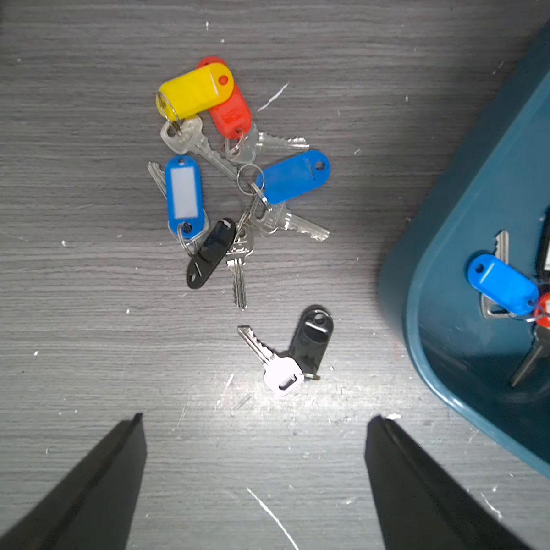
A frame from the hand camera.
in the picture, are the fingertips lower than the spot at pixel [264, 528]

No.

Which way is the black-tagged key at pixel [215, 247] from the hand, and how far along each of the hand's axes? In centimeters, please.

Left: 2 centimeters; up: 1 centimeter; forward: 11 centimeters.

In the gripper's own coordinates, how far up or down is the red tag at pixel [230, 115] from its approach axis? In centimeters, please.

It's 8 centimeters up.

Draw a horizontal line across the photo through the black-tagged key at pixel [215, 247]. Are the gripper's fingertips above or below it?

The gripper's fingertips appear below the black-tagged key at pixel [215, 247] in the photo.

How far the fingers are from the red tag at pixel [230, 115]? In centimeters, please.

Roughly 16 centimeters.

